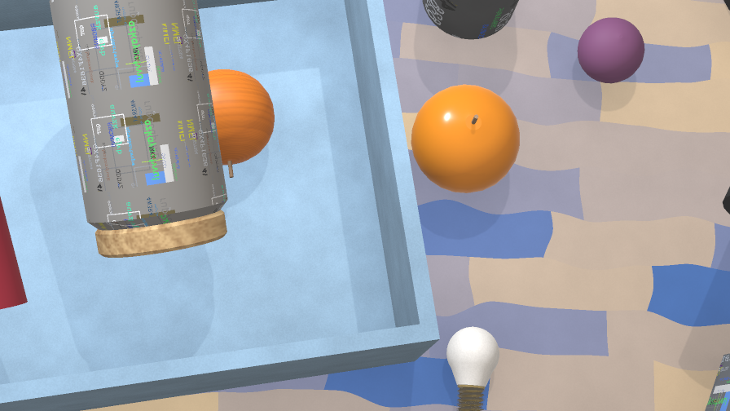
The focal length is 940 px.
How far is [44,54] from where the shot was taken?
61.8cm

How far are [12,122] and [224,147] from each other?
0.15 m

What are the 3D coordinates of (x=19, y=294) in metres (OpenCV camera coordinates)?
(-0.179, 0.046, 0.487)

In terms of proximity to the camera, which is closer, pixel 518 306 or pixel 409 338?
pixel 409 338

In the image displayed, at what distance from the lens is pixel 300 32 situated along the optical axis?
63.1 cm

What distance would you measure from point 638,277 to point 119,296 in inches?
12.89

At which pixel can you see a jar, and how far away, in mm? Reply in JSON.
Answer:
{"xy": [142, 123], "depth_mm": 484}

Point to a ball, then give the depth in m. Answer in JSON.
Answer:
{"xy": [610, 50], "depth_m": 0.599}

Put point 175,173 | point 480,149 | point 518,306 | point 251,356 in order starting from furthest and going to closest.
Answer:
point 518,306 → point 480,149 → point 175,173 → point 251,356

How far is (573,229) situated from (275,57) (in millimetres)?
226

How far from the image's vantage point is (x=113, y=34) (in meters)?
0.48

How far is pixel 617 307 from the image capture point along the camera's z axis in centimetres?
59.9

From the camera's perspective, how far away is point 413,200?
1.589ft

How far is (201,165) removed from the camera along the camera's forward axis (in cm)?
50.2

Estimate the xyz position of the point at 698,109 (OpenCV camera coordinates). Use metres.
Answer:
(0.225, -0.065, 0.636)

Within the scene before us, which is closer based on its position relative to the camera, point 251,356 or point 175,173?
point 251,356

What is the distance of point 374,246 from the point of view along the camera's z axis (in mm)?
597

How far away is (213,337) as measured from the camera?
577 millimetres

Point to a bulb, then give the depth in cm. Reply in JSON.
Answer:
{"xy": [472, 364], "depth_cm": 55.5}

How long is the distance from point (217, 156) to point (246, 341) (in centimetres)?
12.6
